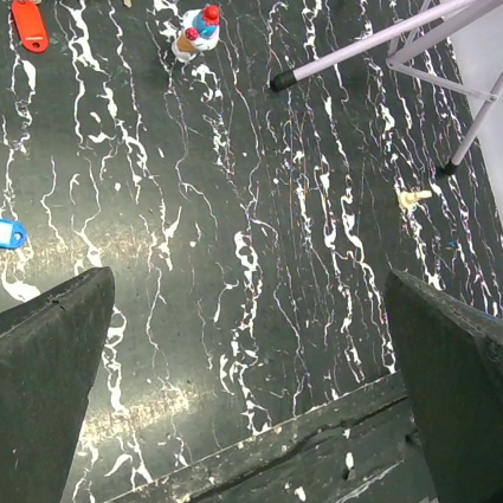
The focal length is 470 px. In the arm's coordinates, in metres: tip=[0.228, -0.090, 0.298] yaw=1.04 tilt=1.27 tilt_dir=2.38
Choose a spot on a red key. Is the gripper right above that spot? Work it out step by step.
Red key: pixel (27, 17)
Where the gripper would land: (45, 335)
Error right in the image: about -0.055 m
Error up in the image: about 0.270 m
Image right, in the arm's axes = (cos(yaw), sin(yaw)) = (cos(1.04), sin(1.04)) = (0.506, 0.862)
Image up, in the arm's axes = (-sin(yaw), cos(yaw)) = (-0.862, 0.506)
Move = error right * image right + error up * image up = -0.055 * (0.506, 0.862) + 0.270 * (-0.862, 0.506) = (-0.261, 0.089) m
New position = tip + move = (0.228, -0.090) + (-0.261, 0.089) = (-0.033, -0.001) m
Distance to move = sqrt((-0.261)^2 + 0.089^2) = 0.276 m
Lined up (within 0.02 m)? 0.276 >= 0.02, so no
